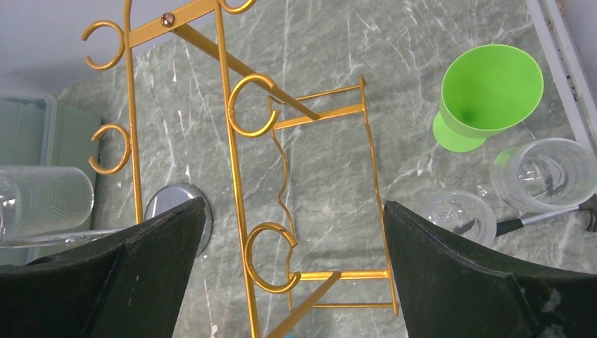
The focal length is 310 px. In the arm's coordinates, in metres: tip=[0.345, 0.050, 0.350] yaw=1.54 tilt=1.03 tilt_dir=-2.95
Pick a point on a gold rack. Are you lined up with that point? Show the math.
Gold rack: at (172, 21)
Where the gripper would land if it went straight down: (381, 205)
Error right in the image: about -0.085 m
Error up in the image: about 0.117 m
Image right, in the arm's axes = (cos(yaw), sin(yaw)) = (cos(1.54), sin(1.54)) = (0.031, 1.000)
Image up, in the arm's axes = (-sin(yaw), cos(yaw)) = (-1.000, 0.031)
Move = error right * image right + error up * image up = -0.085 * (0.031, 1.000) + 0.117 * (-1.000, 0.031) = (-0.120, -0.081) m
Target = tip + move = (0.345, 0.050) + (-0.120, -0.081) = (0.225, -0.031) m
Distance to move = sqrt((-0.120)^2 + (-0.081)^2) = 0.145 m
Lined up (within 0.02 m)? 0.145 >= 0.02, so no
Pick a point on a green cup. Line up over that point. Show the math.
Green cup: at (492, 84)
Where the gripper would land if it went straight down: (381, 205)
Error right in the image: about 0.135 m
Error up in the image: about 0.128 m
Image right, in the arm's axes = (cos(yaw), sin(yaw)) = (cos(1.54), sin(1.54)) = (0.031, 1.000)
Image up, in the arm's axes = (-sin(yaw), cos(yaw)) = (-1.000, 0.031)
Move = error right * image right + error up * image up = 0.135 * (0.031, 1.000) + 0.128 * (-1.000, 0.031) = (-0.124, 0.139) m
Target = tip + move = (0.345, 0.050) + (-0.124, 0.139) = (0.221, 0.189) m
Distance to move = sqrt((-0.124)^2 + 0.139^2) = 0.186 m
Already lined up (within 0.02 m)? 0.186 >= 0.02, so no
